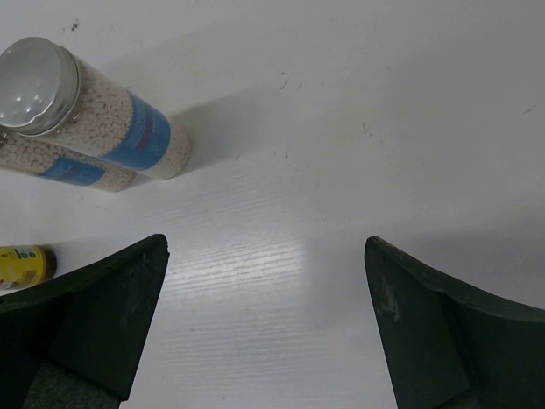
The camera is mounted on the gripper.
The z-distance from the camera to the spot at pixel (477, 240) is 26 cm.
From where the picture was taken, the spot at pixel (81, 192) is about 36 cm away.
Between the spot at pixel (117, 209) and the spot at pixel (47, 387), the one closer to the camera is the spot at pixel (47, 387).
